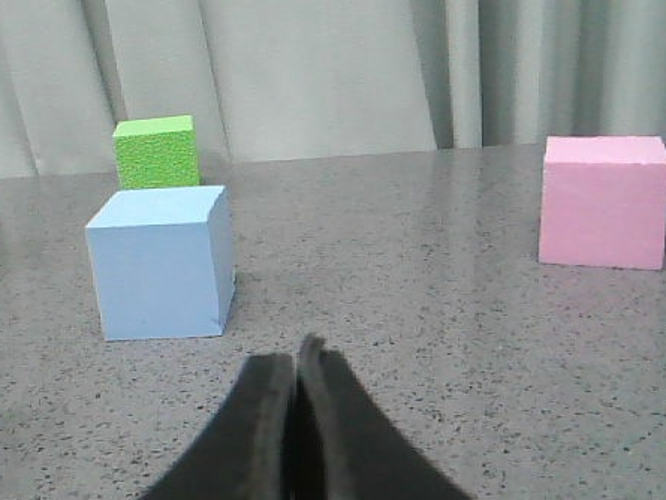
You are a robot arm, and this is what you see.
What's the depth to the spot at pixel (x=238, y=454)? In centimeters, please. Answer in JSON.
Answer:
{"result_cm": 8.3}
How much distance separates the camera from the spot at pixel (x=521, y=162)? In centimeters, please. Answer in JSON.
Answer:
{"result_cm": 63.3}
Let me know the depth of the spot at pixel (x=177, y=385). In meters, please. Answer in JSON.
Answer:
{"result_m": 0.324}
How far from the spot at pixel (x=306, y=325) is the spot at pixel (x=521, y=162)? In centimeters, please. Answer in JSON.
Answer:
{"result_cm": 33.4}
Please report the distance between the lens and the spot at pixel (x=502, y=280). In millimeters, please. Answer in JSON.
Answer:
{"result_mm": 409}
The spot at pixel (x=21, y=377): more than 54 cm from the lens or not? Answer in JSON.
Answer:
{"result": false}
